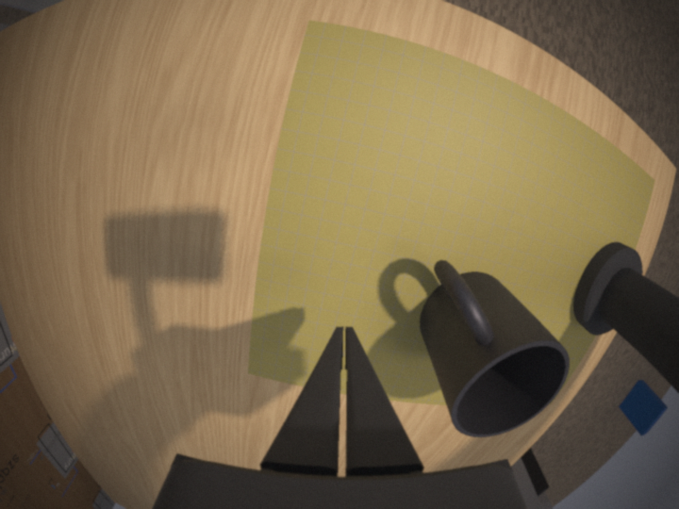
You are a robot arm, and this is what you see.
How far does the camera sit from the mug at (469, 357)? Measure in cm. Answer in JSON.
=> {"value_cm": 13.1}
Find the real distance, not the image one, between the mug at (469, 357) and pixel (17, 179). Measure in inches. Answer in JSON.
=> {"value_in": 17.6}
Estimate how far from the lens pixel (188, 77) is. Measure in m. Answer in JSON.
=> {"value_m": 0.154}
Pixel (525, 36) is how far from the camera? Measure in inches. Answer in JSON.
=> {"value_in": 32.3}
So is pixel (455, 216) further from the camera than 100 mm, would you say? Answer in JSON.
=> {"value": true}
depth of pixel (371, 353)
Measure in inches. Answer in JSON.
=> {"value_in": 8.7}
